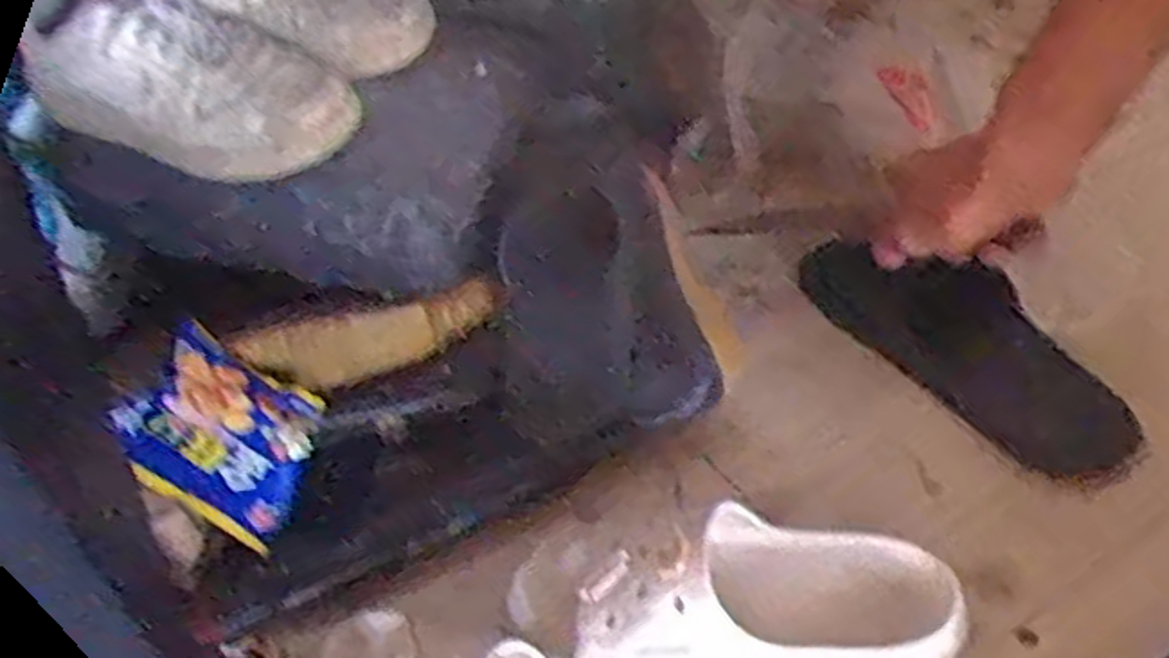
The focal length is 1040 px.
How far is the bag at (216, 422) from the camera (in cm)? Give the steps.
Opposite edges: (114, 406), (290, 516)
True span ≈ 13.0 cm
Apparent span = √((290 - 114)² + (516 - 406)²) = 208 px
Depth = focal length × true span / apparent span = 1040 × 13.0 / 208 = 65.0 cm
